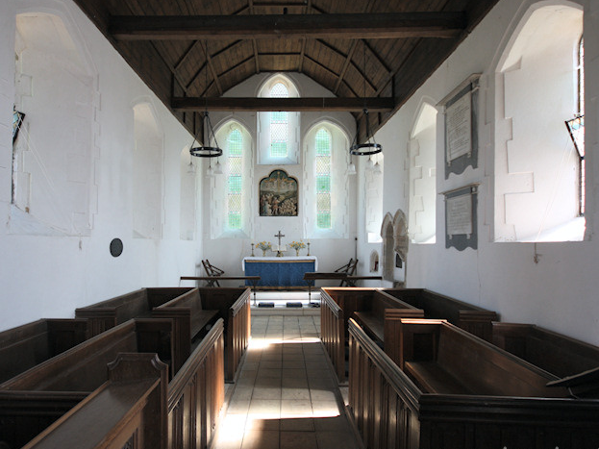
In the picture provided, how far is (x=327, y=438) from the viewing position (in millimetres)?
2751

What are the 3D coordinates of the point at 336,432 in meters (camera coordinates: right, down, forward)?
(0.26, 1.53, 2.85)

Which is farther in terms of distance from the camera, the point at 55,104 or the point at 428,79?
the point at 428,79

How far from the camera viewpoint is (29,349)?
2.65 meters

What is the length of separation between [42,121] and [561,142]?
4676 millimetres

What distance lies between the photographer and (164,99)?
638cm

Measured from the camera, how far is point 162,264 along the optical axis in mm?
6382

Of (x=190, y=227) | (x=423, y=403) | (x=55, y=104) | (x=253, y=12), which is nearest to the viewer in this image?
(x=423, y=403)

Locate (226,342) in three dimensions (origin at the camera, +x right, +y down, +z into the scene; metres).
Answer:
(-0.75, 1.21, 3.89)

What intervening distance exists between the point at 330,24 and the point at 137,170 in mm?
3603

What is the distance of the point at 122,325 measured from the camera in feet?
9.21

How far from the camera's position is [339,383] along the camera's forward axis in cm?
376

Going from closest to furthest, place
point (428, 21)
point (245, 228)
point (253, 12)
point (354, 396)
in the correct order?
point (354, 396)
point (428, 21)
point (253, 12)
point (245, 228)

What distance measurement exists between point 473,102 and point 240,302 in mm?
3258

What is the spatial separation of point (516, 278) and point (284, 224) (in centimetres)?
770

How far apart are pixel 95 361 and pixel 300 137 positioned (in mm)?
9146

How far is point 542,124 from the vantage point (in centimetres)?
349

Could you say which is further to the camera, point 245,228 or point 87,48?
point 245,228

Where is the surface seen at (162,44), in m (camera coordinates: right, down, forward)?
(-2.14, -2.79, 5.86)

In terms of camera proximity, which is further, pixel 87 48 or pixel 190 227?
pixel 190 227

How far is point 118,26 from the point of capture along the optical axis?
4.27 metres

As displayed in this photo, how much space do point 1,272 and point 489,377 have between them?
320 cm

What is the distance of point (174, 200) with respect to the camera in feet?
23.7
